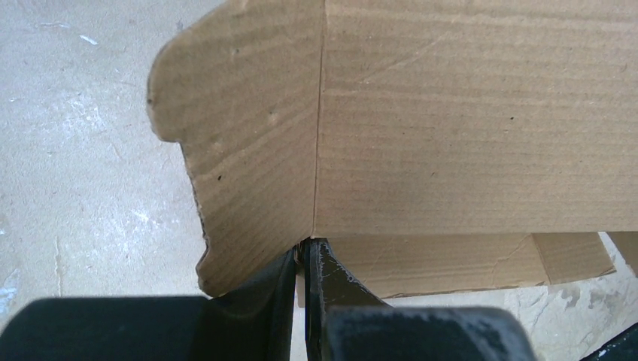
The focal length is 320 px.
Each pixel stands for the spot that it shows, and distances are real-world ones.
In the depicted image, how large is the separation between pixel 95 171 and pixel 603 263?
31.1 cm

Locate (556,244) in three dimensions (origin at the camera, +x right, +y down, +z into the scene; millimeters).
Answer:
(140, 37, 192)

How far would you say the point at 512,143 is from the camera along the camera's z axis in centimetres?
10.0

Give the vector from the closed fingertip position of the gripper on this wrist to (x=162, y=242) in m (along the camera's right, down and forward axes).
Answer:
(-0.095, 0.014, 0.058)

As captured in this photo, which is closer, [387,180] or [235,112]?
[235,112]

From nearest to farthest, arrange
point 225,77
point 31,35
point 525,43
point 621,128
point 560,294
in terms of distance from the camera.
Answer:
point 225,77 → point 525,43 → point 621,128 → point 31,35 → point 560,294

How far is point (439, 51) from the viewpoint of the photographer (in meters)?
0.08

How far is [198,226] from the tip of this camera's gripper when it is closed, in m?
0.10

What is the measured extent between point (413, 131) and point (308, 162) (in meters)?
0.03

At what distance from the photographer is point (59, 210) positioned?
0.626 ft

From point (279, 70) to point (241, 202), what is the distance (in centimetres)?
3.1

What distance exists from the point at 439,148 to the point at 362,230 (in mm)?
39

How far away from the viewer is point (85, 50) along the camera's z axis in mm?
193

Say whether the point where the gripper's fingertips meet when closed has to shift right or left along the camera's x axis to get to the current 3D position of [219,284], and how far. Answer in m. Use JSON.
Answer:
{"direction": "left", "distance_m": 0.017}

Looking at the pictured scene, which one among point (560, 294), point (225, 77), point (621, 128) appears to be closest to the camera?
point (225, 77)

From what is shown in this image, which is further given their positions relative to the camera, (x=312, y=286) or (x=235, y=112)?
(x=312, y=286)

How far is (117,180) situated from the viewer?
0.20 metres

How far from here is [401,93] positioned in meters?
0.09

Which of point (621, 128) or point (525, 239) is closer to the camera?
point (621, 128)

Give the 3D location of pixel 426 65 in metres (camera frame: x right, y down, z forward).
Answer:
(0.026, -0.030, 0.083)

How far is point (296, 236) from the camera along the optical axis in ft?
0.34

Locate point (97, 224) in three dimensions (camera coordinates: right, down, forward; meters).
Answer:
(-0.139, 0.025, 0.196)

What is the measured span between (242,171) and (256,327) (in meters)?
0.04

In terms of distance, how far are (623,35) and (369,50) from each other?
2.72 inches

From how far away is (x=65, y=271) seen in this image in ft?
0.63

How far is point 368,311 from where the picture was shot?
0.108 feet

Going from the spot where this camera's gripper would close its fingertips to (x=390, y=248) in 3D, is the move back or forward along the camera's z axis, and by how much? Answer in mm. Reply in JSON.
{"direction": "forward", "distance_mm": 33}
